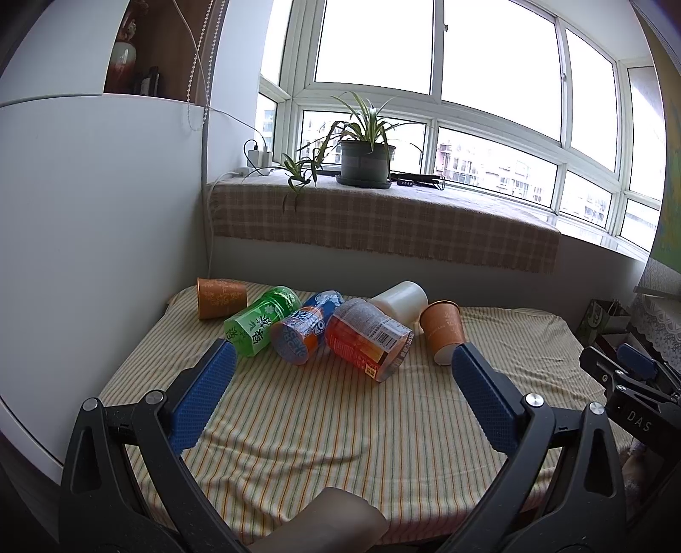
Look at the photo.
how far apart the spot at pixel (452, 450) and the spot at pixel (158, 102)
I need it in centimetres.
Around 69.4 cm.
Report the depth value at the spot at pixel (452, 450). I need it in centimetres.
Around 21.9 cm.
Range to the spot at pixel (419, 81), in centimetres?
Around 100.3 cm.
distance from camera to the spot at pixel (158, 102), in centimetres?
Around 32.0 cm.
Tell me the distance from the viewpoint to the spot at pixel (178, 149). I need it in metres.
Around 0.425 m.
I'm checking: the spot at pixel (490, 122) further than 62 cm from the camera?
Yes.
